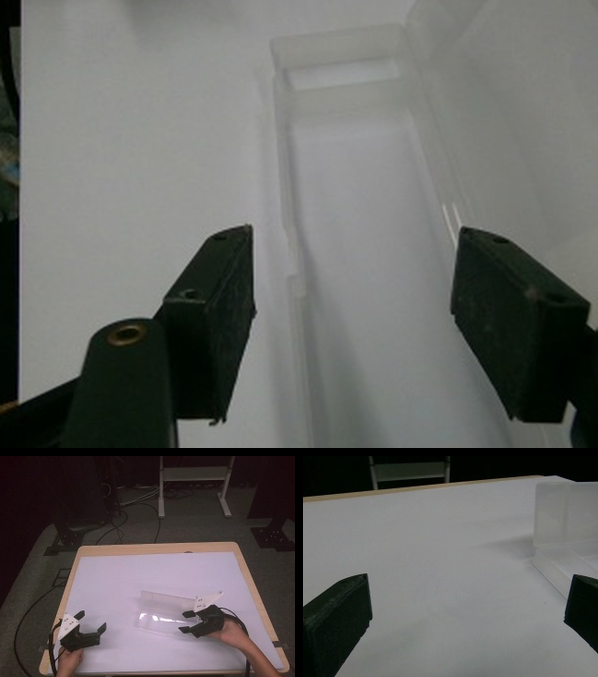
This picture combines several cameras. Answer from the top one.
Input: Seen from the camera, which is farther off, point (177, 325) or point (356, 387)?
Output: point (356, 387)
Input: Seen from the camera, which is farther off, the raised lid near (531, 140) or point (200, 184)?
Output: point (200, 184)
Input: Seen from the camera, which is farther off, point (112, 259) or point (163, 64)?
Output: point (163, 64)
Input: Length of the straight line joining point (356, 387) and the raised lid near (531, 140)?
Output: about 11.2 centimetres
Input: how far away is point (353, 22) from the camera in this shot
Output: about 25.9 centimetres
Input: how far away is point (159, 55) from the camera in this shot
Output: about 26.1 centimetres
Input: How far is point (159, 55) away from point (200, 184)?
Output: about 10.7 centimetres
